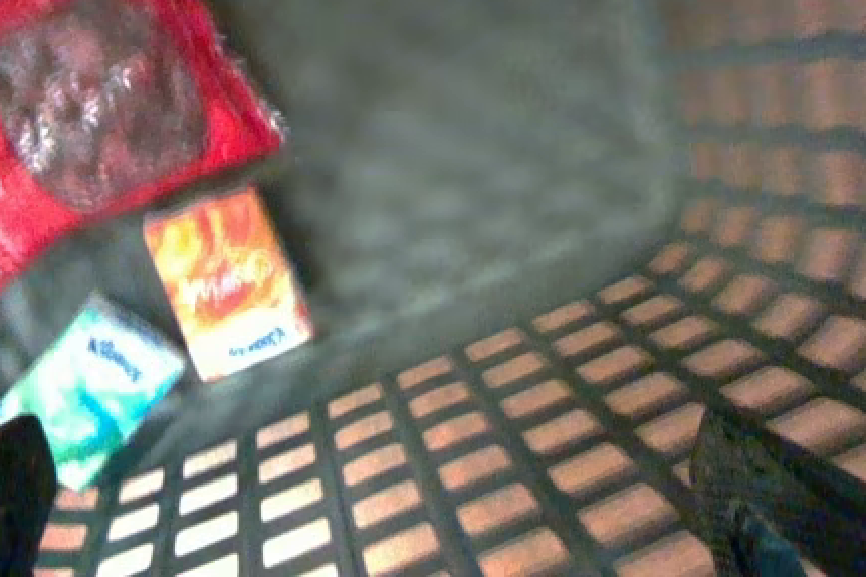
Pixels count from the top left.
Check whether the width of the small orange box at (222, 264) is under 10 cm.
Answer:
yes
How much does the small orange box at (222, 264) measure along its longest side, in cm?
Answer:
8 cm
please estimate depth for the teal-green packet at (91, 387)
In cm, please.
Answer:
29 cm
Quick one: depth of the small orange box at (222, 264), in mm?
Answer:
291 mm
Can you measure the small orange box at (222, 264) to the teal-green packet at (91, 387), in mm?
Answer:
78 mm
